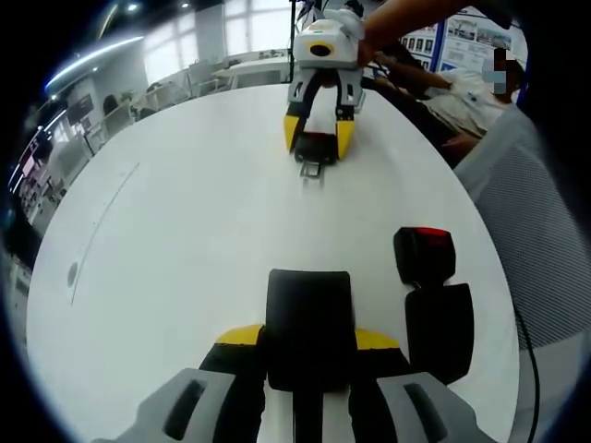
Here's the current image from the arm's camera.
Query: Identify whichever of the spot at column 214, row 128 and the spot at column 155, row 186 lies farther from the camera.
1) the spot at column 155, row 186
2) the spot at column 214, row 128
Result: 2
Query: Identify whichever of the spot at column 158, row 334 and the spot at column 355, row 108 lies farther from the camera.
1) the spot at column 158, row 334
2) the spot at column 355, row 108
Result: 2
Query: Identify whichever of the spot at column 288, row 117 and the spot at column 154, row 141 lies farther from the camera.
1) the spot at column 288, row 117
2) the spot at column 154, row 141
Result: 2
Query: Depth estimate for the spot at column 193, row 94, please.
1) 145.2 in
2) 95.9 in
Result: 2
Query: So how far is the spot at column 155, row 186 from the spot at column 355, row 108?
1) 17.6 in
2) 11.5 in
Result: 2
